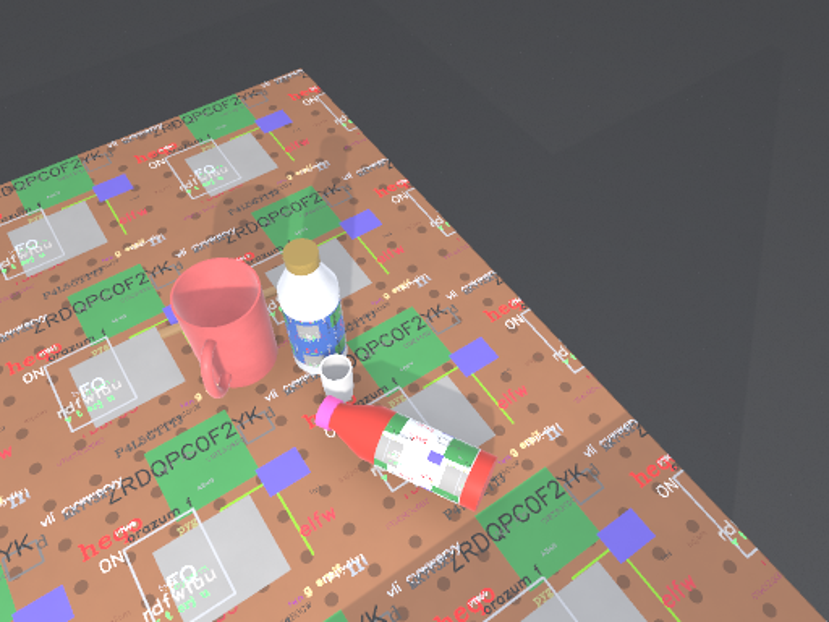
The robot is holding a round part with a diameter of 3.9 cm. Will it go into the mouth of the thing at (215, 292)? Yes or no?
yes
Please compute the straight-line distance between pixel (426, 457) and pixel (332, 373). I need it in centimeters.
13.8 cm
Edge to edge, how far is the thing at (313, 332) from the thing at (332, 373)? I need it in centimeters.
1.0 cm
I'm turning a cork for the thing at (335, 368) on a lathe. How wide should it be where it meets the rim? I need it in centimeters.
2.6 cm
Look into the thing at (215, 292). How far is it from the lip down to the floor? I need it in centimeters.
10.0 cm
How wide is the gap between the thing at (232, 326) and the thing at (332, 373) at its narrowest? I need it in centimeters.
5.9 cm
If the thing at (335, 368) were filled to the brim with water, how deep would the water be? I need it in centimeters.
4.2 cm
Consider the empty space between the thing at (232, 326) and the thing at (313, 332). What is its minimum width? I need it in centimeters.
1.5 cm
